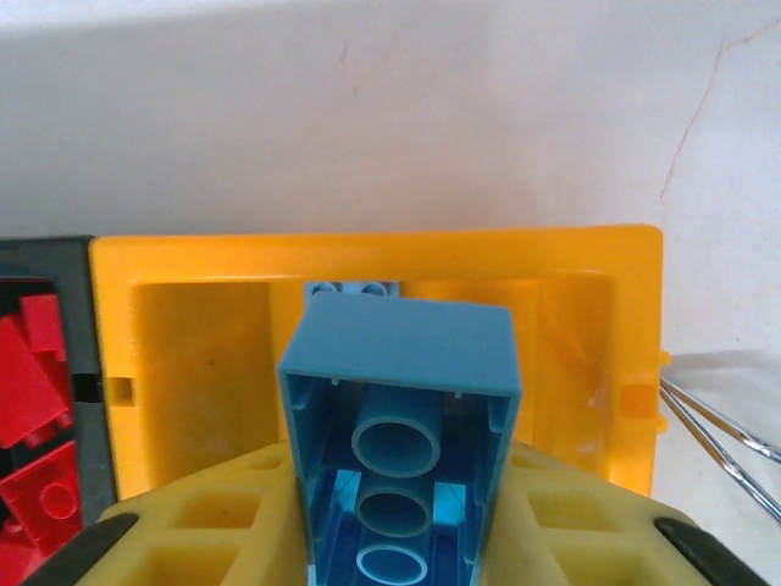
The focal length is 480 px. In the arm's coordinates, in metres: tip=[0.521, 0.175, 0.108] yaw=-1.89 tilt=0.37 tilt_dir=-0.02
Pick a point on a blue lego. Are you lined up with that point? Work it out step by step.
Blue lego: at (437, 444)
Spot straight below the gripper: (395, 464)
Offset right in the image ≈ 0.008 m
Offset up in the image ≈ 0.013 m
Image right, in the arm's axes = (cos(yaw), sin(yaw)) = (cos(-1.89), sin(-1.89)) = (-0.314, -0.949)
Image up, in the arm's axes = (-sin(yaw), cos(yaw)) = (0.949, -0.314)
Move = offset right · image right + offset up · image up = 0.008 · (-0.314, -0.949) + 0.013 · (0.949, -0.314) = (0.010, -0.012) m
Target = tip + move = (0.521, 0.175) + (0.010, -0.012) = (0.531, 0.163) m
Length of the move = √(0.010² + (-0.012)²) = 0.016 m
Lined up (within 0.02 m)? 0.016 < 0.02, so yes
